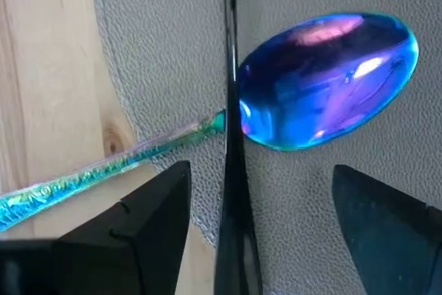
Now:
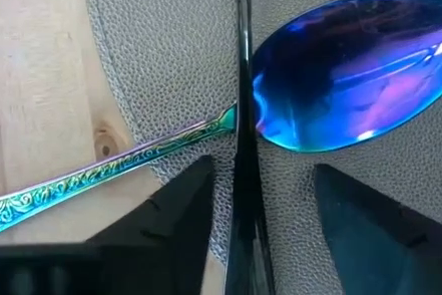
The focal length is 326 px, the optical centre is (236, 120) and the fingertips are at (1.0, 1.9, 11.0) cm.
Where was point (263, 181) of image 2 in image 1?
[249, 176]
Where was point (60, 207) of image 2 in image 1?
[75, 198]
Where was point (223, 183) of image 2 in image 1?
[214, 178]
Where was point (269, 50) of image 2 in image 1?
[251, 64]
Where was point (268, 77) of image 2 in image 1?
[248, 85]
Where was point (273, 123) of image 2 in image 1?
[255, 125]
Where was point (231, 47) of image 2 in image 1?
[219, 61]
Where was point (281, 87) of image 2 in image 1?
[261, 94]
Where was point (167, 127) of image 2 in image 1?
[166, 129]
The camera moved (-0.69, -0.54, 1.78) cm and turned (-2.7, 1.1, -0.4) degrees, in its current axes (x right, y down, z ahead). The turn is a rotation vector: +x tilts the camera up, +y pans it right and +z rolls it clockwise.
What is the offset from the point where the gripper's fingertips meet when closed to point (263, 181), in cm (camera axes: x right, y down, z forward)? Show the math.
Match in image 1: (249, 176)
Lens distortion: small
Corrected for the turn = (249, 176) rotated by (2.7, -1.1, 0.4) degrees = (242, 160)
Disparity in x = 242 − 263 = -21 px
Pixels from centre = 242 − 236 = 6 px
Depth = (focal length × move right − pixels from centre × move ahead) ÷ disparity = (326 × (-0.69) − 6 × 1.78) ÷ (-21) = (-224.94 − 10.68) ÷ (-21) = -235.62 ÷ (-21) = 11.2 cm
Right of the camera = (x − centre x) × depth ÷ focal length = (263 − 236) × 11.2 ÷ 326 = 0.9 cm
Down from the camera = (y − centre y) × depth ÷ focal length = (181 − 120) × 11.2 ÷ 326 = 2.1 cm
From the fingertips = (right, down, depth) − fingertips = (0.9, 2.1, 11.2) − (1.0, 1.9, 11.0) = (-0.1, 0.2, 0.2) cm
Would the fingertips close on that exact spot? yes
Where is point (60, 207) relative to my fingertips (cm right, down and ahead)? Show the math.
Match in image 1: (75, 198)
Lens distortion: small
Corrected for the turn = (75, 198) rotated by (2.7, -1.1, 0.4) degrees = (68, 181)
Disparity in y = 181 − 207 = -26 px
Pixels from centre = 181 − 120 = 61 px
Depth = (focal length × move down − pixels from centre × move ahead) ÷ disparity = (326 × (-0.54) − 61 × 1.78) ÷ (-26) = (-176.04 − 108.58) ÷ (-26) = -284.62 ÷ (-26) = 10.9 cm
Right of the camera = (x − centre x) × depth ÷ focal length = (60 − 236) × 10.9 ÷ 326 = -5.9 cm
Down from the camera = (y − centre y) × depth ÷ focal length = (207 − 120) × 10.9 ÷ 326 = 2.9 cm
From the fingertips = (right, down, depth) − fingertips = (-5.9, 2.9, 10.9) − (1.0, 1.9, 11.0) = (-6.9, 1.0, -0.1) cm
Would the fingertips close on that exact spot? no
